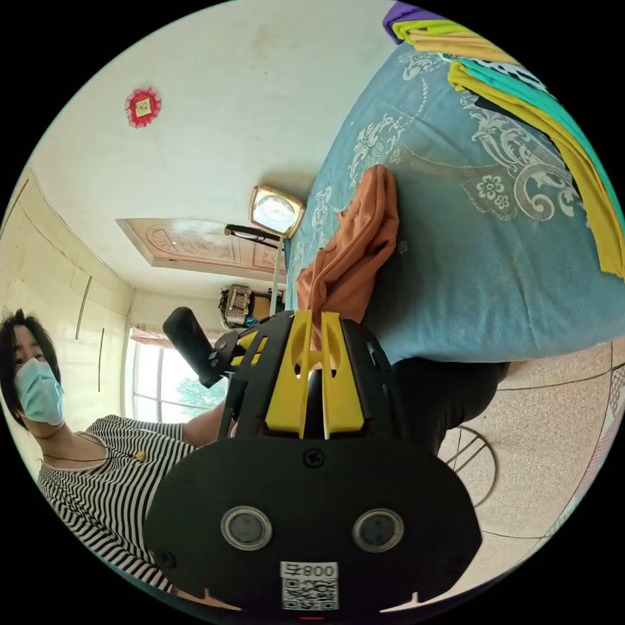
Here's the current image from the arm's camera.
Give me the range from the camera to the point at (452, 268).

213 mm.

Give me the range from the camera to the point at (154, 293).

3018 mm.

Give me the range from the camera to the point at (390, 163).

352 mm.

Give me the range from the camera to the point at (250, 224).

1567 mm.

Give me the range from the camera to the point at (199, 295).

3321 mm.

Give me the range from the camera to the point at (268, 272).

2757 mm.

